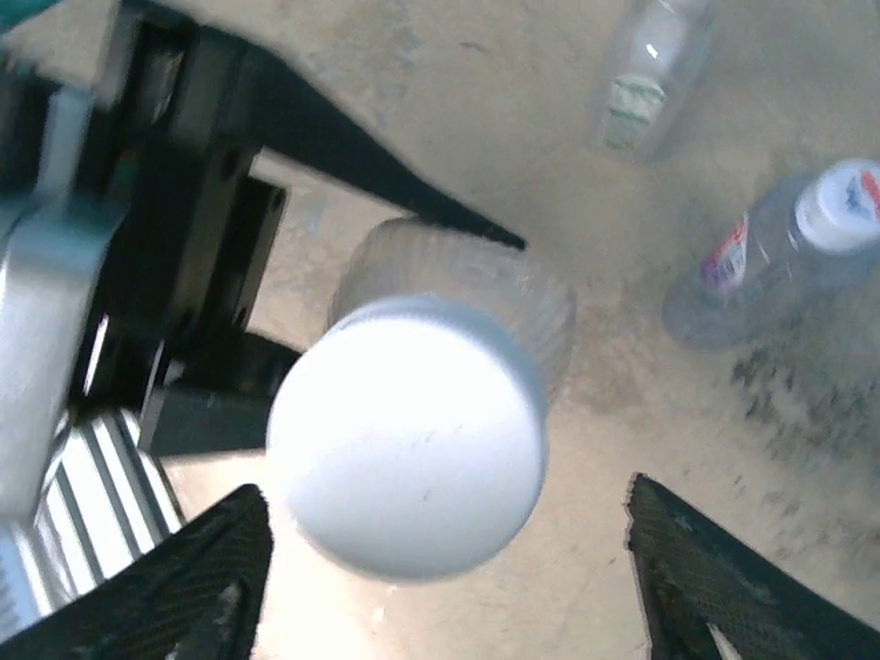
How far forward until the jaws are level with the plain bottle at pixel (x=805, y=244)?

144 millimeters

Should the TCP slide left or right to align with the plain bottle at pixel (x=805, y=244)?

right

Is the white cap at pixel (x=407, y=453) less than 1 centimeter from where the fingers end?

no

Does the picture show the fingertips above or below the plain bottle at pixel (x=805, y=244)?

below

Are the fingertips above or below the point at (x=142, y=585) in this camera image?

above

